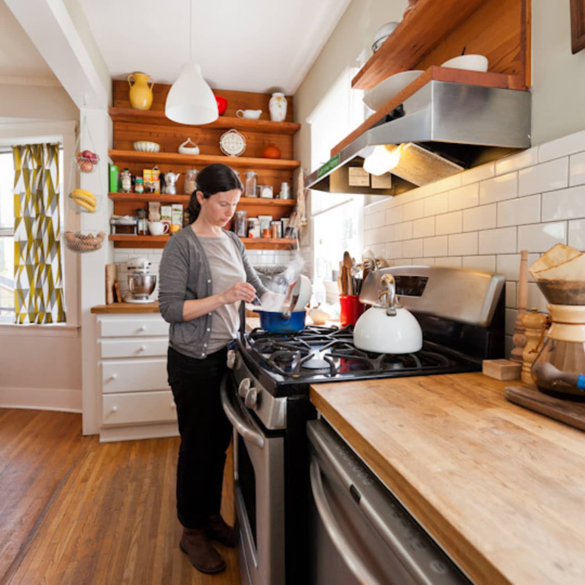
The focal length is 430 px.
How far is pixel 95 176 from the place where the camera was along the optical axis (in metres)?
3.06

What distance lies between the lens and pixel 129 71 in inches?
129

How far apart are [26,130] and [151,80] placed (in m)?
1.11

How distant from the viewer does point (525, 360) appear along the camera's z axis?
40.7 inches

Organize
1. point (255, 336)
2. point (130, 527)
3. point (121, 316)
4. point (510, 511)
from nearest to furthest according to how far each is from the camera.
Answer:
point (510, 511)
point (255, 336)
point (130, 527)
point (121, 316)

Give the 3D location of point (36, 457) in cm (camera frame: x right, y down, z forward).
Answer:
(-159, 102, 268)

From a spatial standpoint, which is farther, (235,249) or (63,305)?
(63,305)

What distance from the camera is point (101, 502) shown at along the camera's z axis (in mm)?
2156

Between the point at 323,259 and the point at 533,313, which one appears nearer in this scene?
the point at 533,313

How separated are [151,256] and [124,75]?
1.40 m

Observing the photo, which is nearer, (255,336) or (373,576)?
(373,576)

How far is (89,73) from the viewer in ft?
8.64

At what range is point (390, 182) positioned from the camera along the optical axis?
1.90m

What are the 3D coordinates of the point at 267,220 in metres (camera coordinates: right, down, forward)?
(-0.21, -0.60, 3.62)

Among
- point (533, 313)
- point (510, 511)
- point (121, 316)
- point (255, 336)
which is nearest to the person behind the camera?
point (510, 511)

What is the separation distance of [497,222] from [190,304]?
101cm

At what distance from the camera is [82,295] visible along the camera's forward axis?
3047mm

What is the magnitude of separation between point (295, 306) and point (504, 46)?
1012mm

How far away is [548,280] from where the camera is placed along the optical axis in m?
0.86

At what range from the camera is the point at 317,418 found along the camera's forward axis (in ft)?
3.23

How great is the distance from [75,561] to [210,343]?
41.7 inches

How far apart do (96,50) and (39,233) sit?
5.30 feet

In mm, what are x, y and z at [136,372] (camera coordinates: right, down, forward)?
(-1058, 544, 2936)
